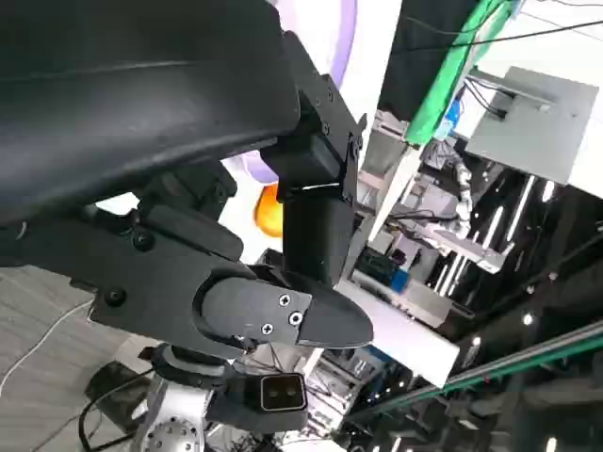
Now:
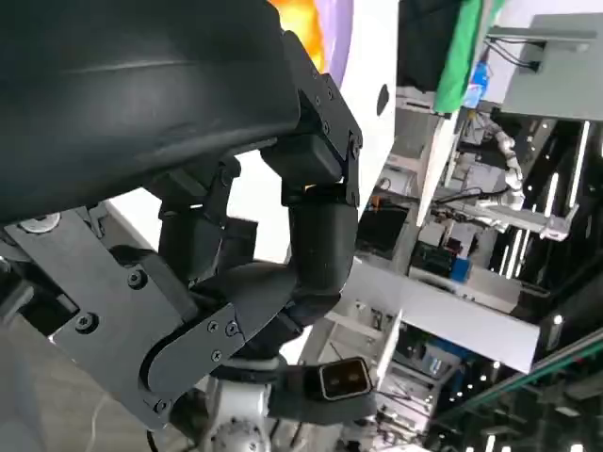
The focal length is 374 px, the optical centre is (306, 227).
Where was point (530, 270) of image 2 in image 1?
[462, 292]
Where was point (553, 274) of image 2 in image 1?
[481, 298]
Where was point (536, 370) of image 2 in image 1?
[449, 384]
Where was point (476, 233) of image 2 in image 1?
[421, 248]
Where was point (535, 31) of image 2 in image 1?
[508, 82]
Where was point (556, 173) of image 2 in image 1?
[501, 207]
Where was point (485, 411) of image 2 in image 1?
[397, 415]
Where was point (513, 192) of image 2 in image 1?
[461, 222]
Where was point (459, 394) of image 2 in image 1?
[376, 396]
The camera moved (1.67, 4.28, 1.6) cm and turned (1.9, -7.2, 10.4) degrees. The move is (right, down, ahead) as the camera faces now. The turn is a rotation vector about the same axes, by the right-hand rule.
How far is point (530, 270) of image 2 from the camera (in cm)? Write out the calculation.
Match in image 1: (462, 292)
Lens distortion: small
Without the rotation = (462, 292) rotated by (-1.9, 7.2, -10.4) degrees = (533, 274)
Parallax in y = 274 − 270 = 4 px, too small to triangulate
Depth ≈ 460.5 cm
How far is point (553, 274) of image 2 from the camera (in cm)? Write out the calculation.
Match in image 1: (481, 298)
Lens distortion: small
Without the rotation = (481, 298) rotated by (-1.9, 7.2, -10.4) degrees = (556, 277)
Parallax in x = 556 − 553 = 3 px, too small to triangulate
Depth ≈ 450.6 cm
